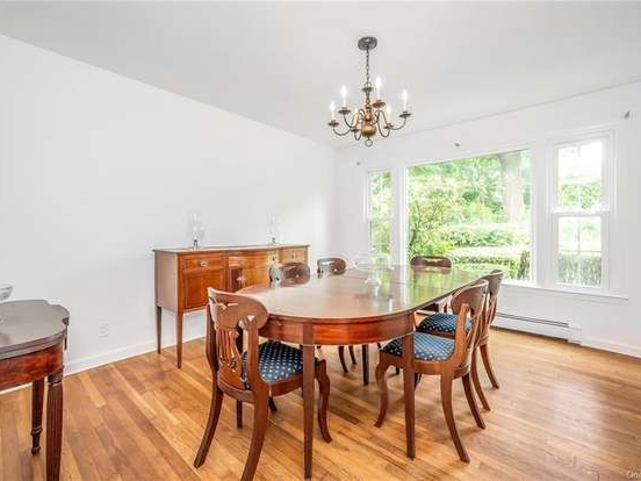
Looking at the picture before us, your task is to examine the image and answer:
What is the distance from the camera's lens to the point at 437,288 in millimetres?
2071

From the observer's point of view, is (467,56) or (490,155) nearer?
(467,56)

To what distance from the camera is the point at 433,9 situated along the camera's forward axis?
1965 mm

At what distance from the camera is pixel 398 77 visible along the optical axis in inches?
111

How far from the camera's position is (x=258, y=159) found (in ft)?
13.4

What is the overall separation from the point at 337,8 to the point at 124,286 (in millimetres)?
2829

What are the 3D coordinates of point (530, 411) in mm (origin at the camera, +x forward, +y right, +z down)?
(2048, 1370, 1119)

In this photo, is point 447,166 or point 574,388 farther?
point 447,166

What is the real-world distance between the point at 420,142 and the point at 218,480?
428cm

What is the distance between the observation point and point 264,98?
10.8 feet

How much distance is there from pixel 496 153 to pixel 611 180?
113 cm

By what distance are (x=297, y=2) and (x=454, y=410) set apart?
2777mm

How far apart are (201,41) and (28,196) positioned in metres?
1.76

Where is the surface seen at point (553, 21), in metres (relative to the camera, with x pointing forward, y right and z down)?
(2.07, 1.54, -1.45)

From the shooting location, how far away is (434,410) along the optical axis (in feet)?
6.82

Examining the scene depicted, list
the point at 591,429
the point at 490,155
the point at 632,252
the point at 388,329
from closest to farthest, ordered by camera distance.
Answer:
the point at 388,329
the point at 591,429
the point at 632,252
the point at 490,155

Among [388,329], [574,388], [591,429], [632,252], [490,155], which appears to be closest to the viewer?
[388,329]

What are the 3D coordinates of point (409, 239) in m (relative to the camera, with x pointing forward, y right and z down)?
(4.68, 1.33, -0.01)

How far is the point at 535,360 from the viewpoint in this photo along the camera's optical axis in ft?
9.27

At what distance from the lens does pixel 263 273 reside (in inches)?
134

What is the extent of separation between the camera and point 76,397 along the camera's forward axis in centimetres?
221

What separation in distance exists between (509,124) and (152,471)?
14.7 ft
